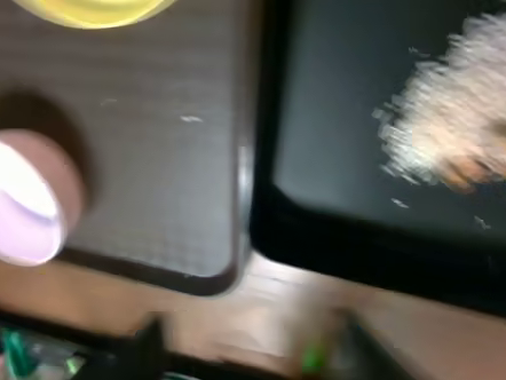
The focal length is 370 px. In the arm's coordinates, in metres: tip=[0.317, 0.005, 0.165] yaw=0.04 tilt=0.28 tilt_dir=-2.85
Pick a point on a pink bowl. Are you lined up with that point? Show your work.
Pink bowl: pixel (7, 179)
Going straight down, the gripper lands at: (317, 134)
Gap right in the image ≈ -0.279 m
Gap up in the image ≈ -0.066 m
Image right, in the arm's axes = (cos(yaw), sin(yaw)) = (cos(0.04), sin(0.04)) = (0.999, 0.040)
Image up, in the arm's axes = (-sin(yaw), cos(yaw)) = (-0.040, 0.999)
Move = gap right × image right + gap up × image up = -0.279 × (0.999, 0.040) + (-0.066) × (-0.040, 0.999) = (-0.276, -0.077) m
Target = tip + move = (0.317, 0.005) + (-0.276, -0.077) = (0.041, -0.072) m
Length of the move = √((-0.276)² + (-0.077)²) = 0.287 m
Lined up (within 0.02 m)? 0.287 ≥ 0.02, so no
